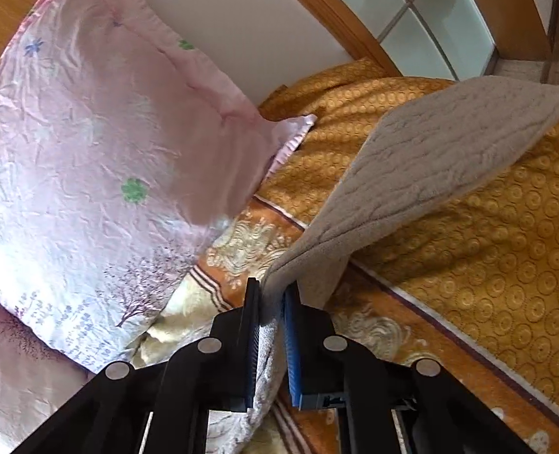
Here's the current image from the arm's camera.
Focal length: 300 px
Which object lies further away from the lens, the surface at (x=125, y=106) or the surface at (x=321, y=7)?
surface at (x=321, y=7)

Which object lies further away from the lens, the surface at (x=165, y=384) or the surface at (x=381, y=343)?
surface at (x=381, y=343)

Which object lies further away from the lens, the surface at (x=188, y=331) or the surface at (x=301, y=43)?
surface at (x=301, y=43)

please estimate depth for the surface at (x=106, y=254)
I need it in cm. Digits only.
25.5

